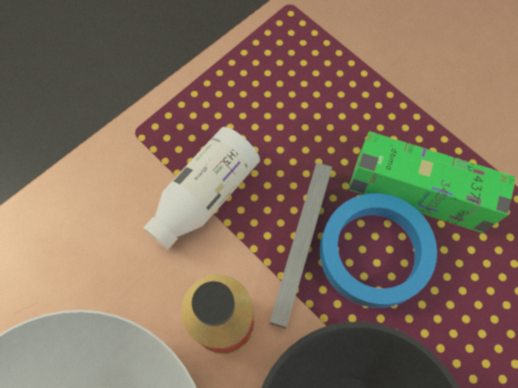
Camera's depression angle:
70°
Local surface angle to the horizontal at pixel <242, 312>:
59°
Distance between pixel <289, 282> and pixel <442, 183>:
16.0 centimetres
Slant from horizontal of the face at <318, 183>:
0°
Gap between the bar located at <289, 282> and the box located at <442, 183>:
2.2 centimetres
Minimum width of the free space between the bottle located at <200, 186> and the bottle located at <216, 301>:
5.3 centimetres
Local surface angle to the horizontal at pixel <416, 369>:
65°
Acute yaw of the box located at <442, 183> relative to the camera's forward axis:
70°
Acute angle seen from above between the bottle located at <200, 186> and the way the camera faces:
40°
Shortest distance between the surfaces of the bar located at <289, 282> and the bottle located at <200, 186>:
5.3 centimetres
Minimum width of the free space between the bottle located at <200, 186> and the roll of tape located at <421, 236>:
8.7 centimetres
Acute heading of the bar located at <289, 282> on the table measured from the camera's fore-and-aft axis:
18°
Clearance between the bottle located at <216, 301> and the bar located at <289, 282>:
1.4 centimetres
